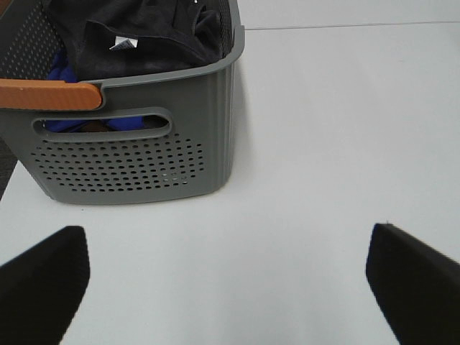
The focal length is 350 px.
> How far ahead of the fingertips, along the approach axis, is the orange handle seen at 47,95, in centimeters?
roughly 17.7 centimeters
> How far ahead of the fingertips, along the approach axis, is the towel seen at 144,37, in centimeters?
roughly 35.9 centimeters
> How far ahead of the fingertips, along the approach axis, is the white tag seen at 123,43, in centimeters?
roughly 34.5 centimeters
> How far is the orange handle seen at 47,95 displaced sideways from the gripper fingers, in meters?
0.139 meters to the left
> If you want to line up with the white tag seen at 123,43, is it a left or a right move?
left
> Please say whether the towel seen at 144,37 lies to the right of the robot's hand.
no
